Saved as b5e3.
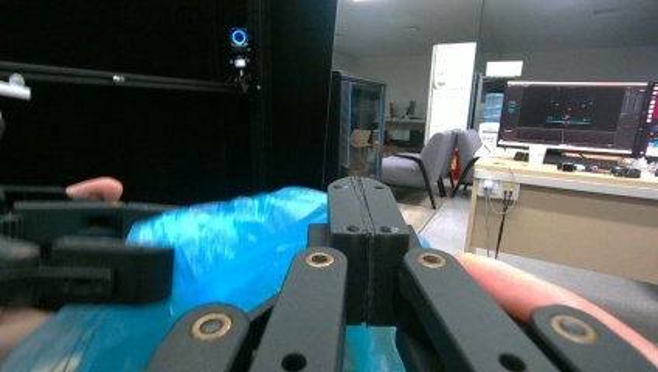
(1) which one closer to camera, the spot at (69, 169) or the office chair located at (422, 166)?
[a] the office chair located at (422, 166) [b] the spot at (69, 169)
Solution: [b] the spot at (69, 169)
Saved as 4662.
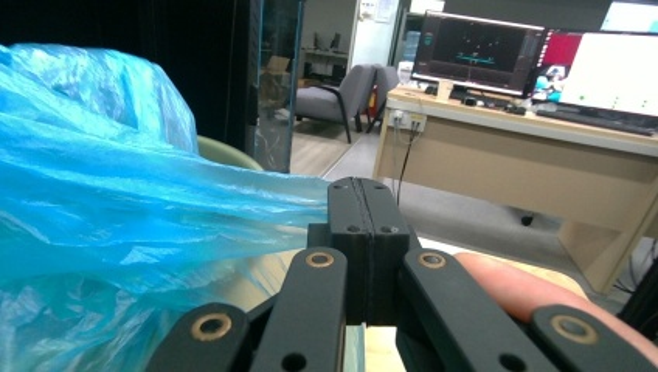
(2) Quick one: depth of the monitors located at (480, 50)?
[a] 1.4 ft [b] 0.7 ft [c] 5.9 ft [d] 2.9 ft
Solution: [c] 5.9 ft
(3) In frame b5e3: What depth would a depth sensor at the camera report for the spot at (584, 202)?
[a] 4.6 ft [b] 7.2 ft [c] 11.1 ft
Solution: [a] 4.6 ft
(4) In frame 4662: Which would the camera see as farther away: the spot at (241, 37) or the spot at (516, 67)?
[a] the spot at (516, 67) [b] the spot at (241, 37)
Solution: [a] the spot at (516, 67)
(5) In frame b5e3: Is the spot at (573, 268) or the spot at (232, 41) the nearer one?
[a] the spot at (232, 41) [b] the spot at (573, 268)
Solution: [a] the spot at (232, 41)
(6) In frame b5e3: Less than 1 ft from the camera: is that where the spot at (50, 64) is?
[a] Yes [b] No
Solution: [b] No
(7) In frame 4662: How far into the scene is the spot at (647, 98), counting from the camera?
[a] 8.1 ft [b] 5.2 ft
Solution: [b] 5.2 ft
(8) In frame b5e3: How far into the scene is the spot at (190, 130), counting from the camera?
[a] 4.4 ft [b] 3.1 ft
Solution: [a] 4.4 ft
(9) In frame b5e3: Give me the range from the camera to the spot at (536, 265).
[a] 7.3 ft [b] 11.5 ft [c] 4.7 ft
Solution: [a] 7.3 ft
